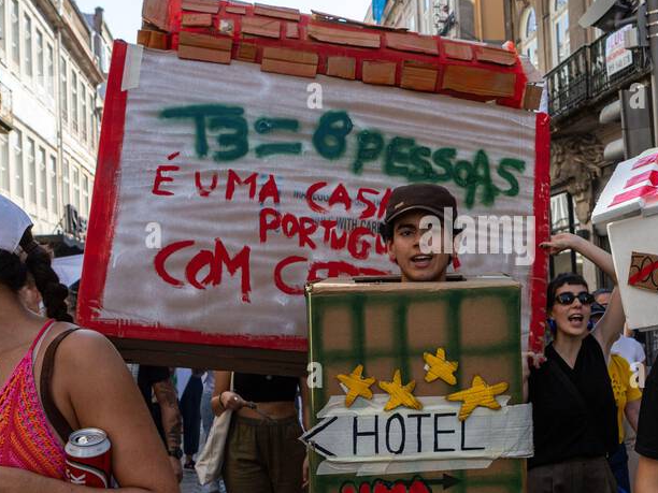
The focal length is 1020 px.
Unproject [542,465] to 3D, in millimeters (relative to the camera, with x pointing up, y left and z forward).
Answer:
(-772, -746, 3503)

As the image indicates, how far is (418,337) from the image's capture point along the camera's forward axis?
2.76 meters

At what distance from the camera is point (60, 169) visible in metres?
40.7

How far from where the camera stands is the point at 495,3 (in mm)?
34586

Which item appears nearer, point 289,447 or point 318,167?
point 318,167

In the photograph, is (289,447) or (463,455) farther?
(289,447)

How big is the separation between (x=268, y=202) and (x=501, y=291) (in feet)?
2.42

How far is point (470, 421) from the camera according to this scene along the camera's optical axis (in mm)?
2723

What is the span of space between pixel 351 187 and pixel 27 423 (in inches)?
47.5

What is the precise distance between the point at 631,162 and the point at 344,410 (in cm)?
116

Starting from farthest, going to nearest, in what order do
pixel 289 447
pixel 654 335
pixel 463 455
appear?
pixel 654 335
pixel 289 447
pixel 463 455

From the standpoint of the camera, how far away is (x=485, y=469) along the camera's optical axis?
2.72 metres

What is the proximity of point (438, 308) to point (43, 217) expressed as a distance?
35.3 metres

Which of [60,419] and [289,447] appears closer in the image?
[60,419]

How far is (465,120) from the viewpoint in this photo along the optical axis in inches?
121

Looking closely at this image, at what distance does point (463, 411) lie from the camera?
8.93ft

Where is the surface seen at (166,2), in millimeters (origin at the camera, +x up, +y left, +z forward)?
(696, 456, 3054)

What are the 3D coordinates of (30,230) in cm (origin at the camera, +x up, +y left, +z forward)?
(4, 74, 271)

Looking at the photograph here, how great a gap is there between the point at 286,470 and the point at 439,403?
2.38 meters

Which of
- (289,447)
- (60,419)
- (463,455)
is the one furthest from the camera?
(289,447)

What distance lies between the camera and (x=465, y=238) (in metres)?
3.07

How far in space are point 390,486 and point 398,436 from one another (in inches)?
5.5

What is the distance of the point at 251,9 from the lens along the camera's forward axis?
305 centimetres
